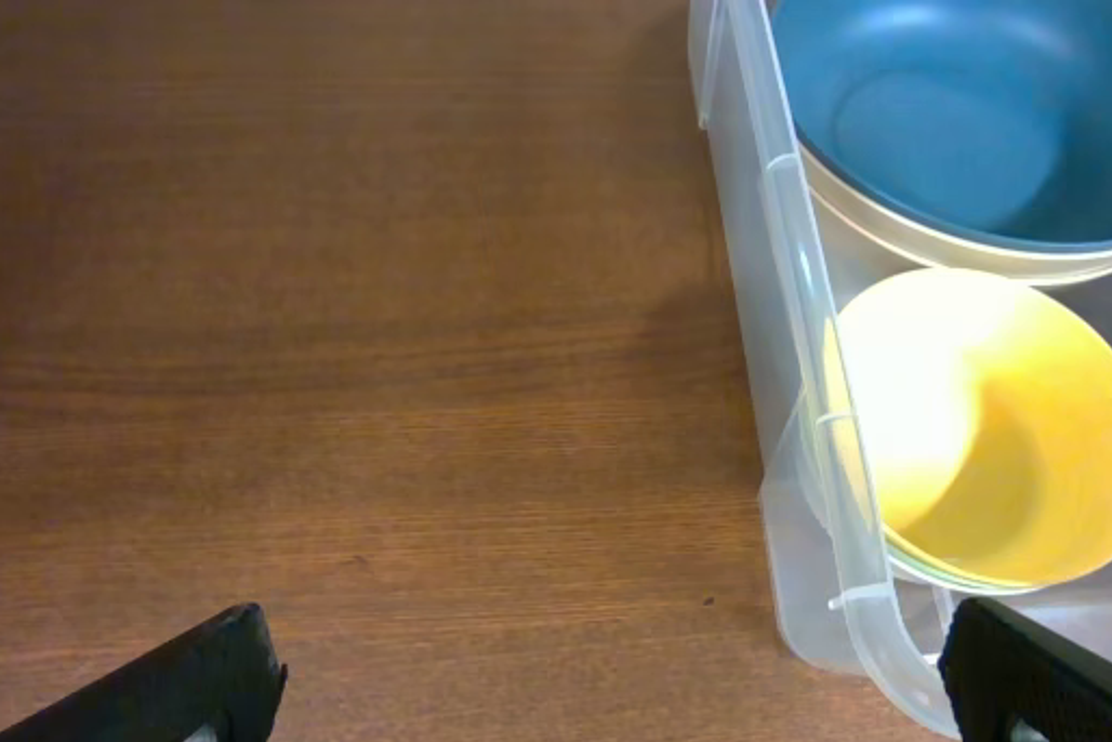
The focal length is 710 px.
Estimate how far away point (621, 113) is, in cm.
39.0
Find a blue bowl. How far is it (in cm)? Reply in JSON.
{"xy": [1033, 120], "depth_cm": 36.2}
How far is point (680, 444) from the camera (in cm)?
31.2
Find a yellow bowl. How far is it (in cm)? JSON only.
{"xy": [998, 403], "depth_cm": 29.9}
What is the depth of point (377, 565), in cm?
28.5
